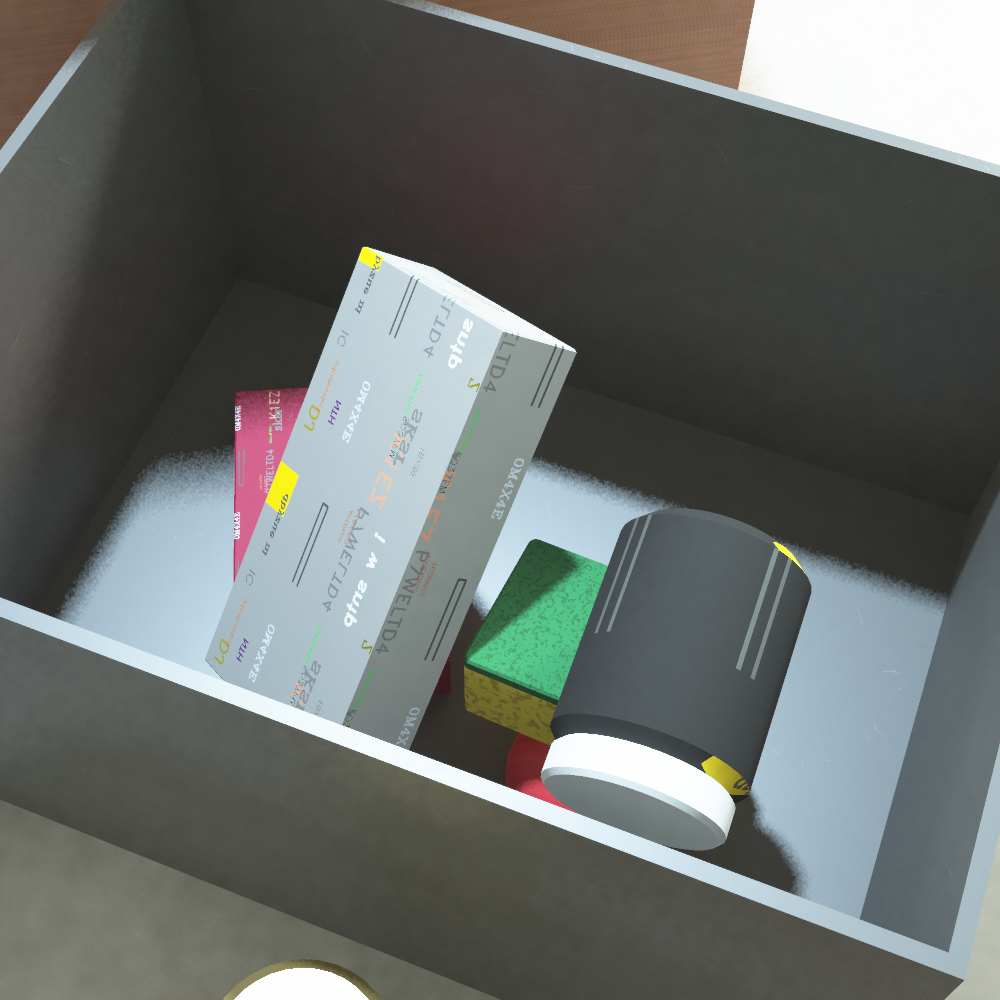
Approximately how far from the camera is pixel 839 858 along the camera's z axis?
2.247 feet

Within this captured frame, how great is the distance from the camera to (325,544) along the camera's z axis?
614 millimetres

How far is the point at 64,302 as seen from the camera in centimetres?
66.8

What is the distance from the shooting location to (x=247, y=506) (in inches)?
28.66

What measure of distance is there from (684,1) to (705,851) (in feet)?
1.269

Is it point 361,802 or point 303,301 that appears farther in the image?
point 303,301

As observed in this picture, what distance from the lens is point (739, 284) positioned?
698 mm

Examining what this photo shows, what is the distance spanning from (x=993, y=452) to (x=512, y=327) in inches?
10.73

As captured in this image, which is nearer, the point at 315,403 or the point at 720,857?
the point at 315,403

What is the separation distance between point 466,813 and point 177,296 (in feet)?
1.237

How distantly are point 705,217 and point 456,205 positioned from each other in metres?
0.119

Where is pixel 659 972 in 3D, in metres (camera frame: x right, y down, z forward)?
(0.054, 0.159, 0.543)

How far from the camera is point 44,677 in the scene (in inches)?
20.86

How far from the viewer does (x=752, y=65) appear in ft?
3.052

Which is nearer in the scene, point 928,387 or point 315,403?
point 315,403

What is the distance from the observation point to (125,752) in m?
0.566

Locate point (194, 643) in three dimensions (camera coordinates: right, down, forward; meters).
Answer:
(-0.139, 0.065, 0.732)
